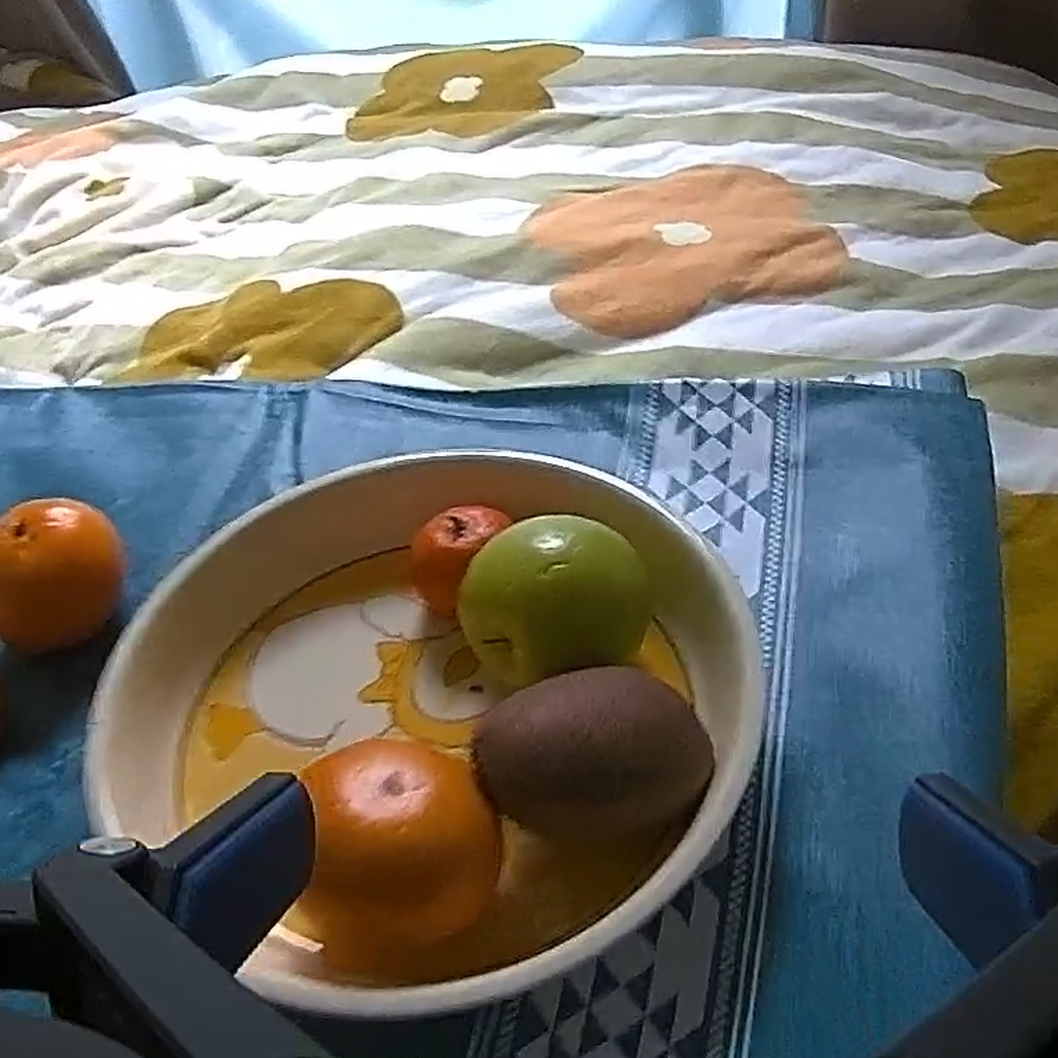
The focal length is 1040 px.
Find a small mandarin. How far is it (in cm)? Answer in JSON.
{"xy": [455, 552], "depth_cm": 32.8}
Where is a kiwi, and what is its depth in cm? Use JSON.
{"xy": [594, 753], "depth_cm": 25.7}
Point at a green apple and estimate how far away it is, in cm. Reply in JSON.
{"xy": [559, 587], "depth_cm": 28.9}
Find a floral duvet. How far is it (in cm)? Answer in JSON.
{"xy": [587, 247], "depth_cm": 88.7}
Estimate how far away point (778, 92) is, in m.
1.082
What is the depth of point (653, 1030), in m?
0.246
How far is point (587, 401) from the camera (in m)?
0.429
